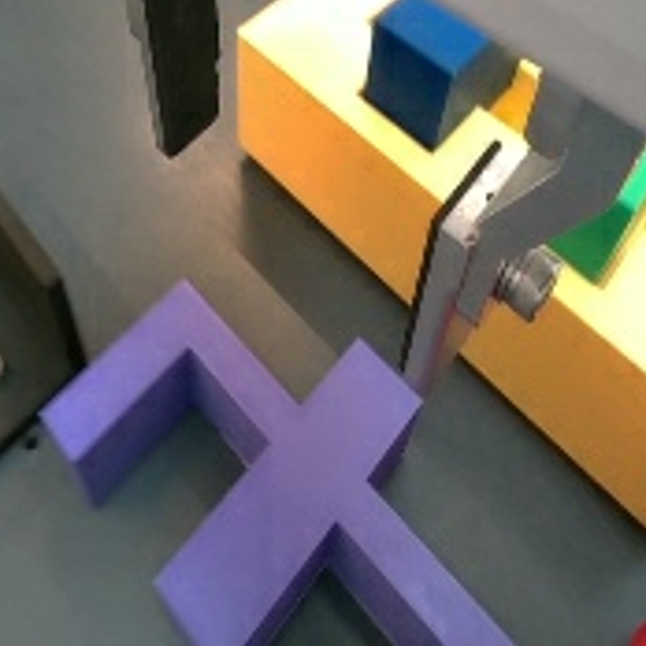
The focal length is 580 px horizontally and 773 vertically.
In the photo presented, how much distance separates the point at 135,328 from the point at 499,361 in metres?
0.145

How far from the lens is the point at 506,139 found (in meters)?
0.245

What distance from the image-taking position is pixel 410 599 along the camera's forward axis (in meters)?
0.179

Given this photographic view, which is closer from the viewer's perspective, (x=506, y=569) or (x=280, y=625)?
(x=280, y=625)

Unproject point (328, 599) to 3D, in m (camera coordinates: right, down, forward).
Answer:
(0.002, 0.074, 0.205)

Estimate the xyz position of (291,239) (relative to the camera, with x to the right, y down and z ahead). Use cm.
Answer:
(-1.6, -3.0, 28.2)

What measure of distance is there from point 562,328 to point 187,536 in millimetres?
146

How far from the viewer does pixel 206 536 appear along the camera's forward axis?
18.1 centimetres

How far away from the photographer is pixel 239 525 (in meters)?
0.183

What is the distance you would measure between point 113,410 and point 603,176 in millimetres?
160

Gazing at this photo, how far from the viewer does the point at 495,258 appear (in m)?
0.113

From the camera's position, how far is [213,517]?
0.603 ft

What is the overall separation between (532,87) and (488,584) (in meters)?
0.164

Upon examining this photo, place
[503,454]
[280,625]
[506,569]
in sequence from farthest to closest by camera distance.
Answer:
[503,454] → [506,569] → [280,625]

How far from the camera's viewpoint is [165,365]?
8.17 inches

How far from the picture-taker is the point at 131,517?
210mm

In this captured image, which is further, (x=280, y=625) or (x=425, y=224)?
(x=425, y=224)

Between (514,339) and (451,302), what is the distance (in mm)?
119

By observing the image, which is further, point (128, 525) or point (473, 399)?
point (473, 399)

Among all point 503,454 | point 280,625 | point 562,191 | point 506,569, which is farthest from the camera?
point 503,454

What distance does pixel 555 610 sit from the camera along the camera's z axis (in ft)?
0.700

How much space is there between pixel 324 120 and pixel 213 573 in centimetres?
14.9

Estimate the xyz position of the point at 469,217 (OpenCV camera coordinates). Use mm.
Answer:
(27, -15, 113)
